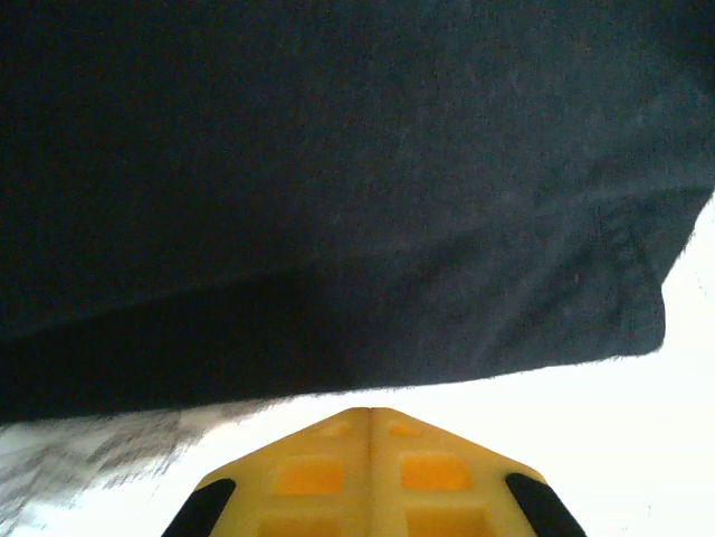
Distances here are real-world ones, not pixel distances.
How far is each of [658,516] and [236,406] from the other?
0.21 m

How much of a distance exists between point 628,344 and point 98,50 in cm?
17.0

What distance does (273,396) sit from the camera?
102mm

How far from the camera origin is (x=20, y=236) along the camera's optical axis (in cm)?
7.6

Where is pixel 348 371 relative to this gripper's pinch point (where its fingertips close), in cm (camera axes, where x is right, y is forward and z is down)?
(-0.5, 1.5, -0.9)

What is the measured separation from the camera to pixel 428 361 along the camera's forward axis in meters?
0.12

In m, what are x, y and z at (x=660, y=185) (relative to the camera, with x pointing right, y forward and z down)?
(0.093, 0.134, -0.026)

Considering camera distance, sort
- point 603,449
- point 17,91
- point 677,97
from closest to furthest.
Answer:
point 17,91
point 677,97
point 603,449

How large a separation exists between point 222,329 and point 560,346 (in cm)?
10.2

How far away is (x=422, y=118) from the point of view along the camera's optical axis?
0.335 ft

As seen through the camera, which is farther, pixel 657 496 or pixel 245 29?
pixel 657 496

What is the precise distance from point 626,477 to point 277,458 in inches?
6.80

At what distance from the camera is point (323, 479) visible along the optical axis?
72 mm

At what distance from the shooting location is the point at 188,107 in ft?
0.27

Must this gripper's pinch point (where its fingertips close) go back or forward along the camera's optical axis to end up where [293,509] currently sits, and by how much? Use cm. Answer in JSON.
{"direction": "back", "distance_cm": 3.6}

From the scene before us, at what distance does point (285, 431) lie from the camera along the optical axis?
105 millimetres

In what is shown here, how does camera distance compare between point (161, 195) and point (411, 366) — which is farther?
point (411, 366)

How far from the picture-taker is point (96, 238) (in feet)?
0.26

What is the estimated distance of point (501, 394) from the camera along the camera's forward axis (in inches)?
5.27

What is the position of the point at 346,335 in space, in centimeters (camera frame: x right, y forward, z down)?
(-0.4, 10.7, 1.6)

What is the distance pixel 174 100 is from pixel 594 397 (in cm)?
16.1

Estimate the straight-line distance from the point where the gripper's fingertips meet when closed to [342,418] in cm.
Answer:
1.2

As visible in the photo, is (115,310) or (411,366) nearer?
(115,310)

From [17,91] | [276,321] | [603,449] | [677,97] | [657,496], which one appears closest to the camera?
[17,91]

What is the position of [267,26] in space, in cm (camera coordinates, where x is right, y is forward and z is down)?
(-1.8, 8.4, -4.7)

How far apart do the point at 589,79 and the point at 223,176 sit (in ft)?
0.33

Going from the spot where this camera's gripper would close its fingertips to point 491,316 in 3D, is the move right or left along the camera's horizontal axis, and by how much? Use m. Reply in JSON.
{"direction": "right", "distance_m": 0.035}
